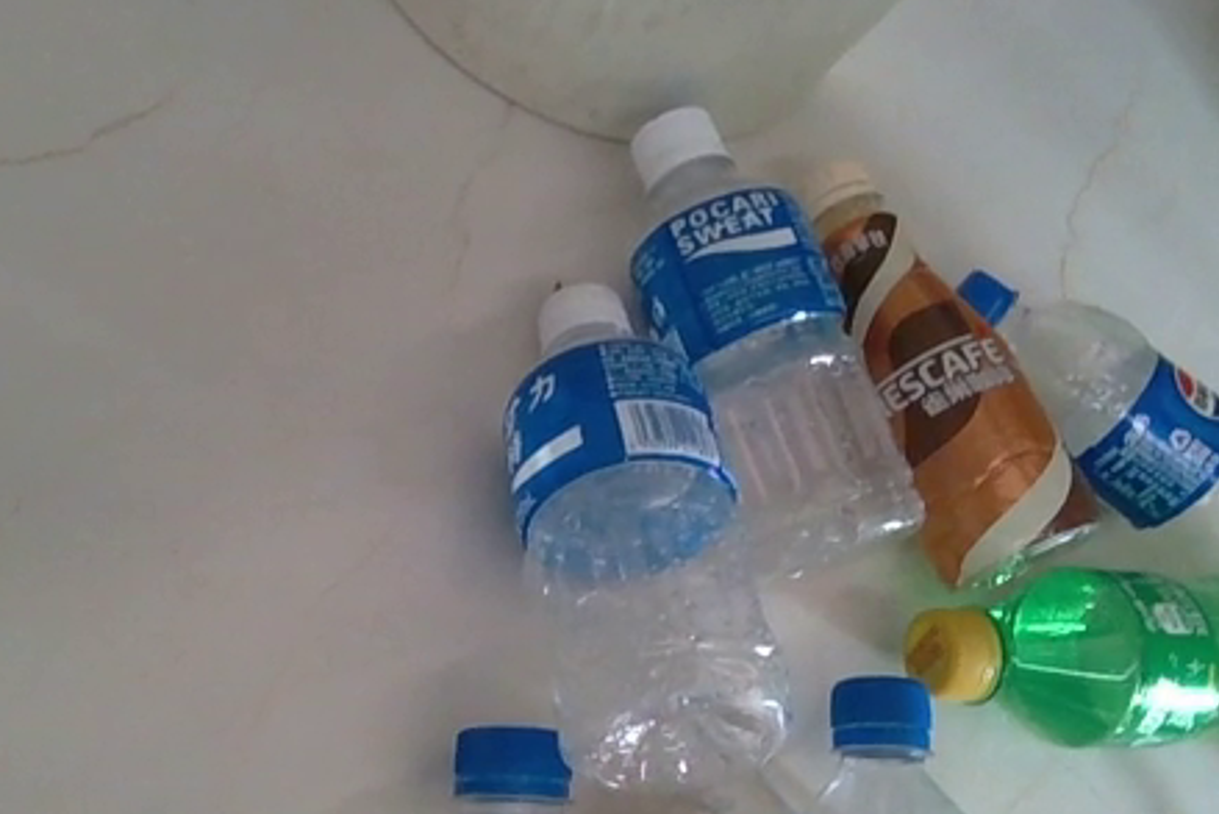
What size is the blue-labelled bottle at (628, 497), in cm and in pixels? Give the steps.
Real span ≈ 16.1 cm
Opposite edges: (583, 284), (691, 786)
Span in pixels = sqrt((691 - 583)^2 + (786 - 284)^2) = 513 px
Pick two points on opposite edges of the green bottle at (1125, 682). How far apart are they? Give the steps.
Real span ≈ 5.7 cm
Opposite edges: (1125, 573), (1125, 745)
Span in pixels = 745 - 573 = 172 px
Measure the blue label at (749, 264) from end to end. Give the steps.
Real span ≈ 5.7 cm
Opposite edges: (646, 299), (814, 243)
Span in pixels = sqrt((814 - 646)^2 + (299 - 243)^2) = 177 px
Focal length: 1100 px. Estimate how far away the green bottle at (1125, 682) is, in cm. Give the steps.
Depth = focal length * real span / span in pixels = 1100 * 5.7 / 172 = 36.5 cm
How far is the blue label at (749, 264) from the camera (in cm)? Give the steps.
Depth = focal length * real span / span in pixels = 1100 * 5.7 / 177 = 35.4 cm
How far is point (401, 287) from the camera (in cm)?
36.5
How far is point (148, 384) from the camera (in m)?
0.33
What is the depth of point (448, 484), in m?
0.35
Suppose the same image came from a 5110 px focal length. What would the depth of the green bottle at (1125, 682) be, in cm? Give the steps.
Depth = focal length * real span / span in pixels = 5110 * 5.7 / 172 = 169.3 cm
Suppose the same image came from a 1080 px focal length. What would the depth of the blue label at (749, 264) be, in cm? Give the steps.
Depth = focal length * real span / span in pixels = 1080 * 5.7 / 177 = 34.8 cm
